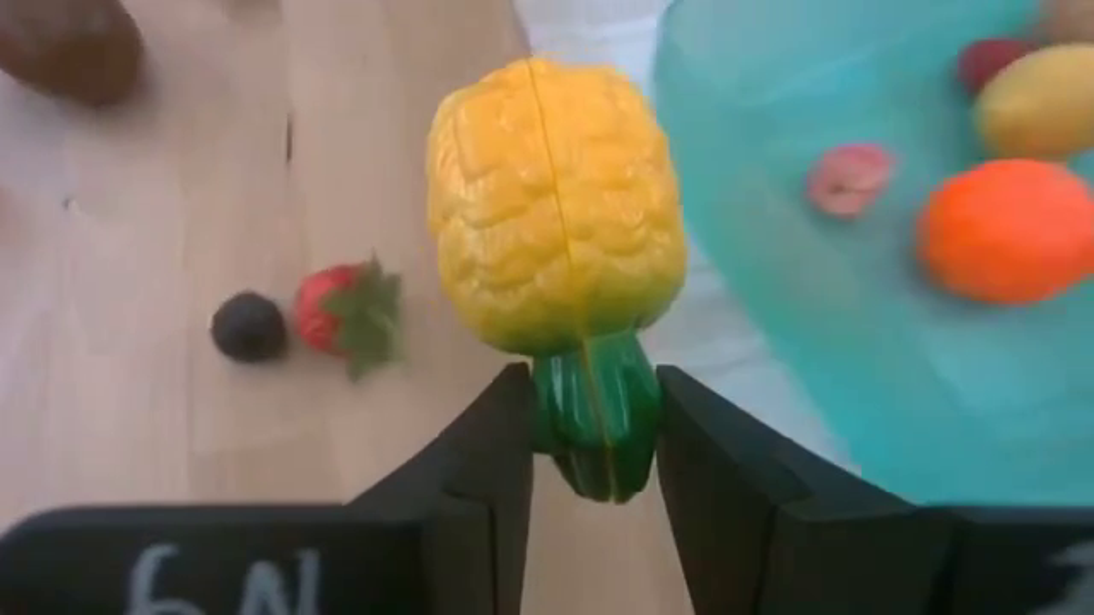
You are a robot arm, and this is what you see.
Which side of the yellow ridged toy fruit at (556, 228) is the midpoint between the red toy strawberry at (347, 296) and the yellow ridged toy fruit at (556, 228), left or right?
left
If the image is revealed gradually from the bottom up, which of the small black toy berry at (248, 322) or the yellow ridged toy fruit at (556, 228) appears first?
the small black toy berry
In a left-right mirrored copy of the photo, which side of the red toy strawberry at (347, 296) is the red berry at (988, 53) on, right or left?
left
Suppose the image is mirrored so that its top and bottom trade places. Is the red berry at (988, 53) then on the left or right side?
right
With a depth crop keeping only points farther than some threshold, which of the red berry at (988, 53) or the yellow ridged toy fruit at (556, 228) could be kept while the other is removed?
the red berry
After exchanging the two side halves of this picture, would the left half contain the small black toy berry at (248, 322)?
no
